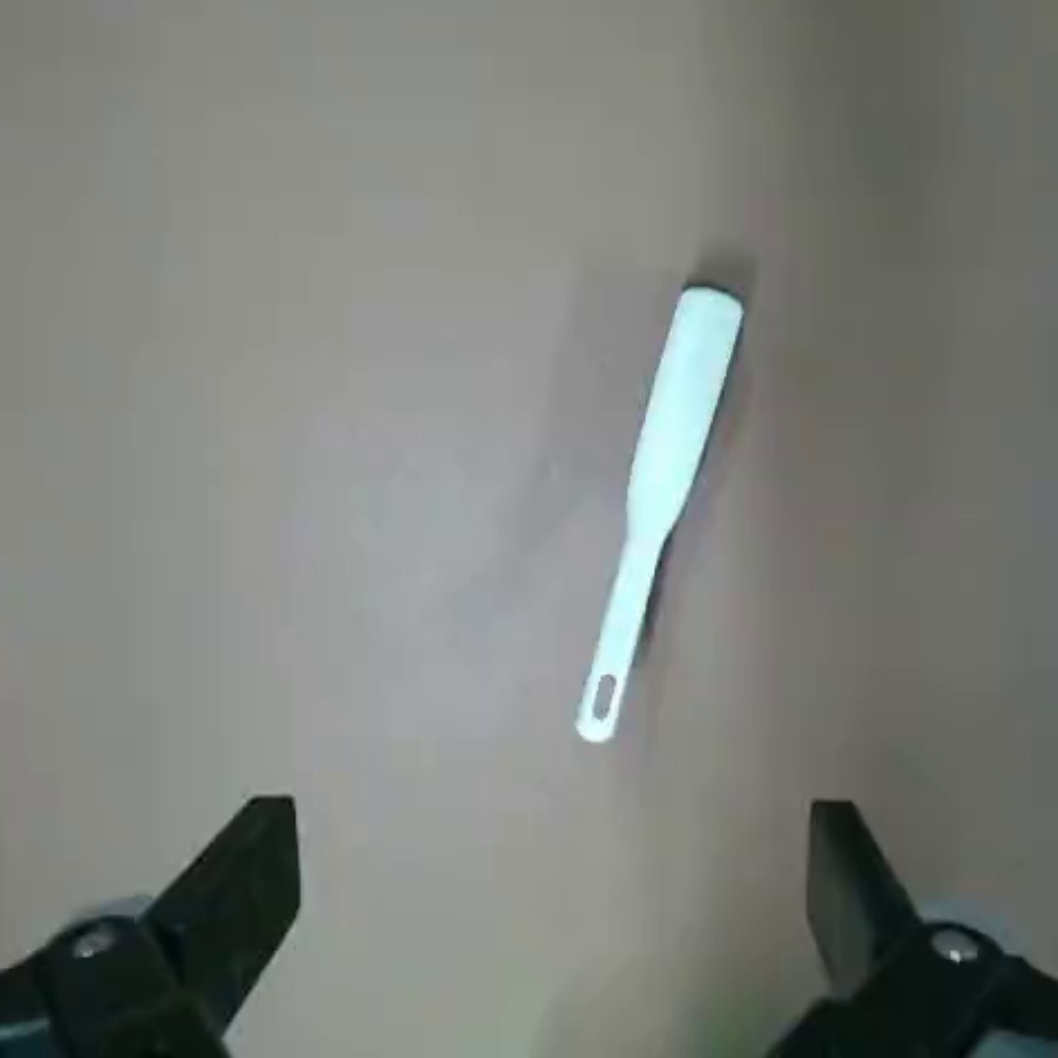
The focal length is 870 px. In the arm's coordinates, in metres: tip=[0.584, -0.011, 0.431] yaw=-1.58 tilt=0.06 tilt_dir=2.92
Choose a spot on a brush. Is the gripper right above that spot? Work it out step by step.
Brush: at (646, 507)
Going straight down, the gripper lands at: (611, 489)
Gap right in the image ≈ 0.022 m
Gap up in the image ≈ -0.004 m
Image right, in the arm's axes = (cos(yaw), sin(yaw)) = (cos(-1.58), sin(-1.58)) = (-0.009, -1.000)
Image up, in the arm's axes = (-sin(yaw), cos(yaw)) = (1.000, -0.009)
Move = gap right × image right + gap up × image up = 0.022 × (-0.009, -1.000) + (-0.004) × (1.000, -0.009) = (-0.004, -0.022) m
New position = tip + move = (0.584, -0.011) + (-0.004, -0.022) = (0.580, -0.033) m
Distance to move = √((-0.004)² + (-0.022)²) = 0.022 m
Lined up (within 0.02 m)? 0.022 ≥ 0.02, so no
